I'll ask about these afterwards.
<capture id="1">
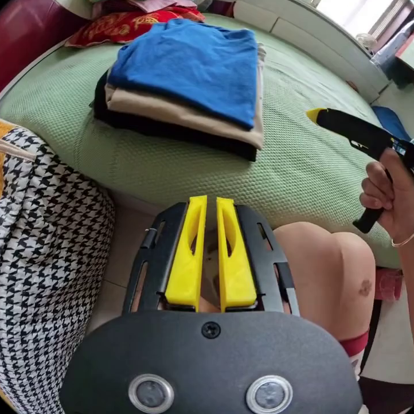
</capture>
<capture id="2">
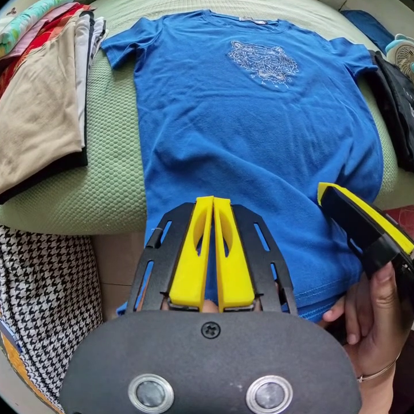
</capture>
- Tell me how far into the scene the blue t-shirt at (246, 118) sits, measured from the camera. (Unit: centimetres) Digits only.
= 20.1
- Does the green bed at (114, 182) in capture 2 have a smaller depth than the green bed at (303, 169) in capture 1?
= yep
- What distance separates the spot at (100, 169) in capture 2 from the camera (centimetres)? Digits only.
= 20.3
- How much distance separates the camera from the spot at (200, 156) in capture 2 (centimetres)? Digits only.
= 18.6
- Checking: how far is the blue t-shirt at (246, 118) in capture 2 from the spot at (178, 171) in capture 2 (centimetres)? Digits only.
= 12.0
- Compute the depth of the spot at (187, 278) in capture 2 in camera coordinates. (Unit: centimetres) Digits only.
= 7.0
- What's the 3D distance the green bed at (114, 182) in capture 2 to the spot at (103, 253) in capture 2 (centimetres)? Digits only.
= 58.0
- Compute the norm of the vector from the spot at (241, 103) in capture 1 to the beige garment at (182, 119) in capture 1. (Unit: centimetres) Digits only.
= 12.3
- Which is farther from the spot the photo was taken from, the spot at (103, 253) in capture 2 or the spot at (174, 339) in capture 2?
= spot at (103, 253) in capture 2
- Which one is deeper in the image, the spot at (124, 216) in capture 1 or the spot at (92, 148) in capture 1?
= spot at (124, 216) in capture 1
